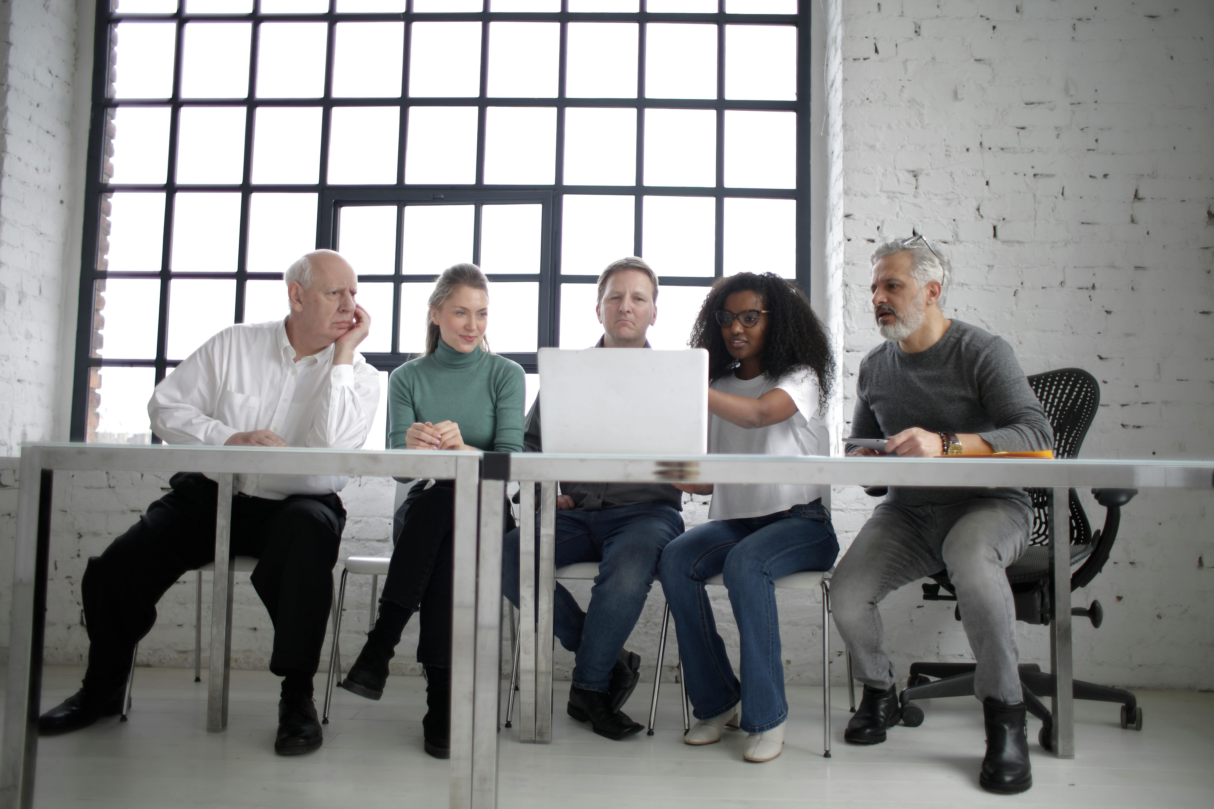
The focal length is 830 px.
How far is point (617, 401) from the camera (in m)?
1.484
